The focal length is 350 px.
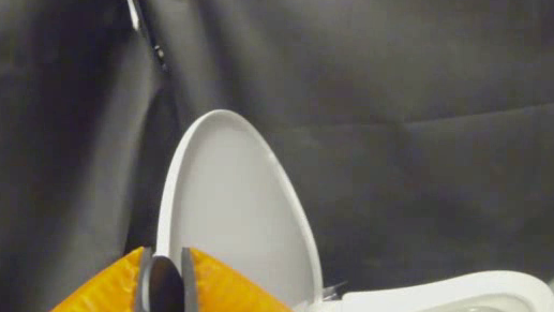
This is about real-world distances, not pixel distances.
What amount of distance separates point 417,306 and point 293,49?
1.932ft

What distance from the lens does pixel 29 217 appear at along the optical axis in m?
0.283

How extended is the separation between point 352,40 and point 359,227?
373mm

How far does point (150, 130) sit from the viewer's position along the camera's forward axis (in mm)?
474

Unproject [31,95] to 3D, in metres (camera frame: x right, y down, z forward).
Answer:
(-0.246, -0.063, 0.280)

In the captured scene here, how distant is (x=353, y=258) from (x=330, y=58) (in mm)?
430

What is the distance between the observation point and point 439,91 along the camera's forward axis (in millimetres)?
511

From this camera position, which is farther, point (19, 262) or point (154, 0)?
point (154, 0)

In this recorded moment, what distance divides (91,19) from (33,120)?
0.185m

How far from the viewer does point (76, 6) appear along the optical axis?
0.333 meters

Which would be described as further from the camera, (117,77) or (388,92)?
(388,92)

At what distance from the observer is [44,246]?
298 mm

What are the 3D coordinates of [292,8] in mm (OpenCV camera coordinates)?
(35, -261, 501)

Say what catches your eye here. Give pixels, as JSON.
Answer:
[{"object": "toilet lid", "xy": [240, 208]}]

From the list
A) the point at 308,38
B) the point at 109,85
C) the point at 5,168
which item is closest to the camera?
the point at 5,168

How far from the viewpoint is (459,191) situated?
56.7 cm

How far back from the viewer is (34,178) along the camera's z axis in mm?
290

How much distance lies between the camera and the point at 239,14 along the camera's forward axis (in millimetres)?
512
